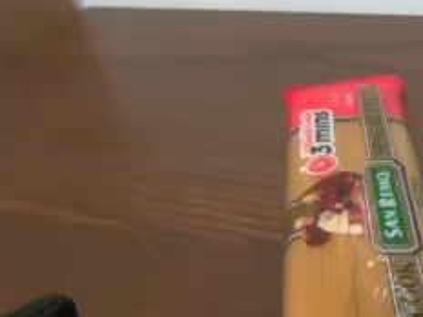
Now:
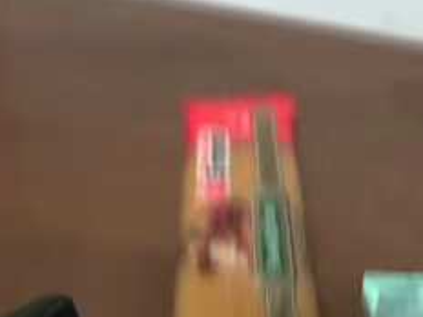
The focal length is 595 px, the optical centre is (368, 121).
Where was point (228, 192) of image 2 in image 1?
[336, 166]
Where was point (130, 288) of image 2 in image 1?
[238, 277]
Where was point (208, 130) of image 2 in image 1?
[310, 111]
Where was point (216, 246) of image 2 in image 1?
[325, 221]
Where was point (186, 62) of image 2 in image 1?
[286, 64]
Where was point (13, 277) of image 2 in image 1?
[118, 273]
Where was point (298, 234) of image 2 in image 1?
[418, 202]
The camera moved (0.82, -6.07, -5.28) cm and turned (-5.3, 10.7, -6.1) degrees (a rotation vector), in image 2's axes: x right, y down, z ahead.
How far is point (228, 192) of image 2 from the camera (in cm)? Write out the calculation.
Same point in image 1: (336, 166)
Lens distortion: small
Without the rotation = (336, 166) rotated by (5.3, -10.7, 6.1) degrees = (221, 102)
Parallax in y = 102 - 192 = -90 px
Pixels from centre = 102 - 121 = -19 px
Depth = (focal length × move down - pixels from centre × move ahead) / parallax = (595 × (-6.07) - (-19) × (-5.28)) / (-90) = (-3611.65 - 100.32) / (-90) = -3711.97 / (-90) = 41.2 cm
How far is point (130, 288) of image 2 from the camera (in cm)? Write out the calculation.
Same point in image 1: (238, 277)
Lens distortion: small
Without the rotation = (238, 277) rotated by (5.3, -10.7, 6.1) degrees = (105, 206)
Parallax in y = 206 - 288 = -82 px
Pixels from centre = 206 - 121 = 85 px
Depth = (focal length × move down - pixels from centre × move ahead) / parallax = (595 × (-6.07) - 85 × (-5.28)) / (-82) = (-3611.65 - (-448.8)) / (-82) = -3162.85 / (-82) = 38.6 cm
